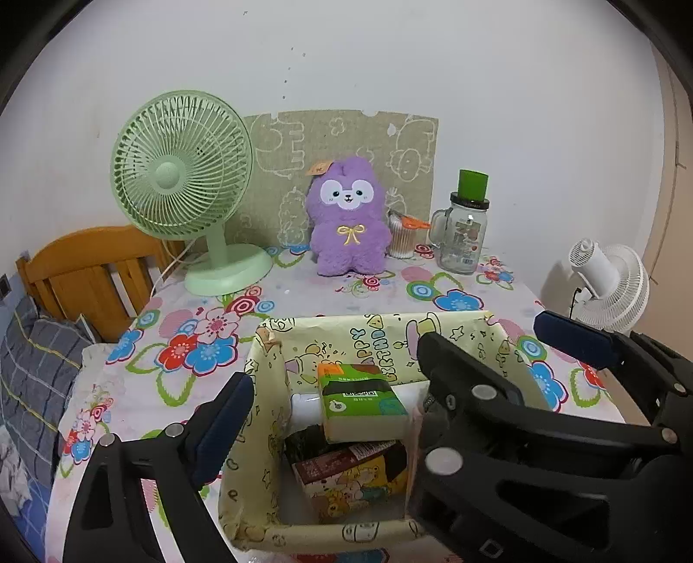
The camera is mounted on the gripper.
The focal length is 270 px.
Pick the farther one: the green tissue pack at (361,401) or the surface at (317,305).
surface at (317,305)
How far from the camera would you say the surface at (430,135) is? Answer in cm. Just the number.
43.6
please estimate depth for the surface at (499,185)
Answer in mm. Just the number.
496
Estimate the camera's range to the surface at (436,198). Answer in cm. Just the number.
51.4
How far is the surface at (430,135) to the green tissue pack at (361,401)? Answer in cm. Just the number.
50.3
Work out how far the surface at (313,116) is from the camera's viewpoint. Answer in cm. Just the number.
40.5
